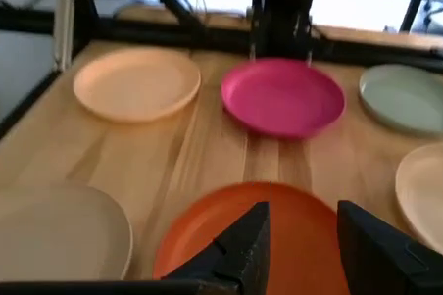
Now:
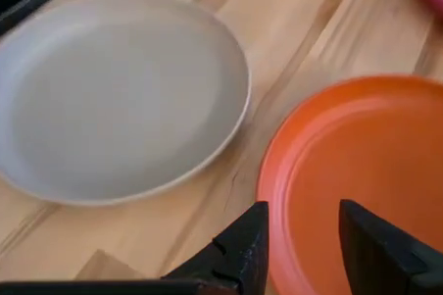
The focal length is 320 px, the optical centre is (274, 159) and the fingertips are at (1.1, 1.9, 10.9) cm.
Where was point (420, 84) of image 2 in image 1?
[251, 185]
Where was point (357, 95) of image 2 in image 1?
[209, 206]
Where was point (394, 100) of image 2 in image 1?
[236, 200]
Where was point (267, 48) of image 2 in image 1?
[136, 194]
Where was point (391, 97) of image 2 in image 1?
[234, 199]
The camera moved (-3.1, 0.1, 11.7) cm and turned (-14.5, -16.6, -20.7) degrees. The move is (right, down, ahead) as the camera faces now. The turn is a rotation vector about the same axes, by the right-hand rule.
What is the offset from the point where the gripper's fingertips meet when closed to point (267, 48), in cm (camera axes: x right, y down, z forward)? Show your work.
Match in image 1: (136, 194)
Lens distortion: small
Corrected for the turn = (136, 194) rotated by (14.5, 16.6, 20.7) degrees = (244, 82)
Parallax in y = 82 - 48 = 34 px
Pixels from centre = 82 - 159 = -77 px
Depth = (focal length * move down - pixels from centre * move ahead) / parallax = (320 * 0.1 - (-77) * 11.7) / 34 = (32 - (-900.9)) / 34 = 932.9 / 34 = 27.4 cm
Right of the camera = (x - centre x) * depth / focal length = (267 - 274) * 27.4 / 320 = -0.6 cm
Down from the camera = (y - centre y) * depth / focal length = (48 - 159) * 27.4 / 320 = -9.5 cm
Offset = (right, down, depth) - fingertips = (-0.6, -9.5, 27.4) - (1.1, 1.9, 10.9) = (-1.7, -11.4, 16.5) cm
Is that point where the fingertips would close? no
